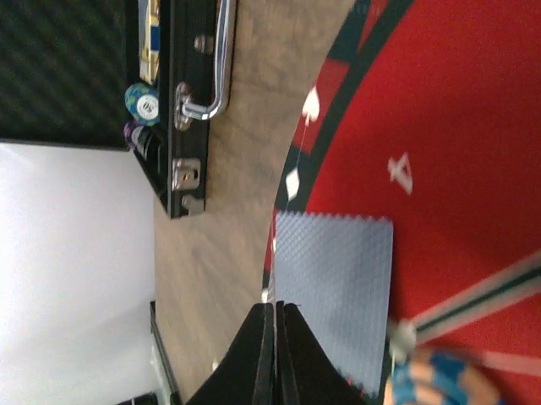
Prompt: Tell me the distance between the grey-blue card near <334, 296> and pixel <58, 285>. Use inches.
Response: 23.6in

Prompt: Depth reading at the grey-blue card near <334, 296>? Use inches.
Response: 5.7in

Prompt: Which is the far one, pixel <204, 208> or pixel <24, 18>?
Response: Pixel <24, 18>

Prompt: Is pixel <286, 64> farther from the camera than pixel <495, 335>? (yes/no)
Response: Yes

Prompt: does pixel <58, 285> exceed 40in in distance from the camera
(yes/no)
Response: No

